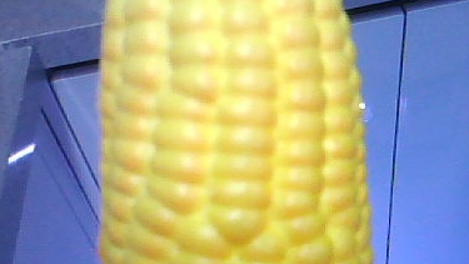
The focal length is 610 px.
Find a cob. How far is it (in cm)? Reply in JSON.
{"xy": [237, 252], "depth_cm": 8.6}
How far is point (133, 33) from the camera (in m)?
0.089
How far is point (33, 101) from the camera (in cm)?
62.1
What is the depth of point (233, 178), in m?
0.085
